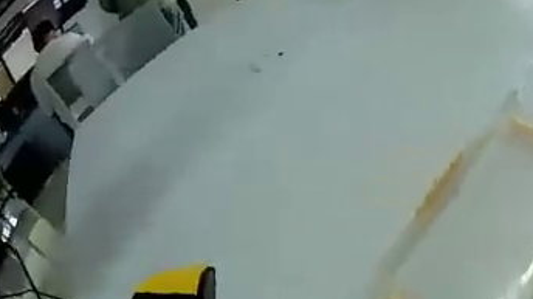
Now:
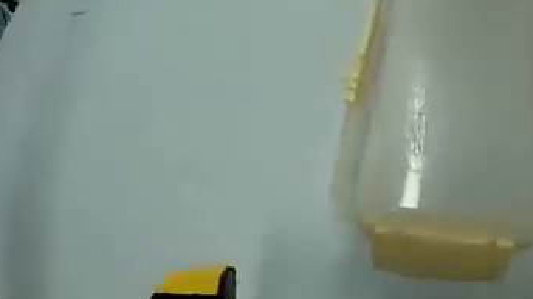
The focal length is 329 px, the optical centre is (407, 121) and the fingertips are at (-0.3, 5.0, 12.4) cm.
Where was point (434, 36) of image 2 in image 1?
[489, 195]
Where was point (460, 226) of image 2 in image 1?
out of view
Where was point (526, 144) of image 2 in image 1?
[522, 286]
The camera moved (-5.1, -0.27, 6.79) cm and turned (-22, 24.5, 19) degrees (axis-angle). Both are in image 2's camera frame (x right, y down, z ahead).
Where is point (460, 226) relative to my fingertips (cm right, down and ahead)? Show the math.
Same point in image 1: out of view, so can't triangulate
Depth by eye ≈ 14.7 cm
Right of the camera ≈ 2.5 cm
Down from the camera ≈ 4.9 cm
Offset = (right, down, depth) - fingertips = (2.5, 4.9, 14.7) - (-0.3, 5.0, 12.4) = (2.8, -0.1, 2.3) cm
If I closed now, would that point be between the fingertips? no
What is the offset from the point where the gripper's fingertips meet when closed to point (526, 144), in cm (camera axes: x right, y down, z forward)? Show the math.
Same point in image 1: (522, 286)
Lens distortion: too large to triangulate
Depth by eye ≈ 16.1 cm
Right of the camera ≈ 6.1 cm
Down from the camera ≈ 1.2 cm
Offset = (right, down, depth) - fingertips = (6.1, 1.2, 16.1) - (-0.3, 5.0, 12.4) = (6.4, -3.8, 3.7) cm
If I closed now, would that point be between the fingertips? no
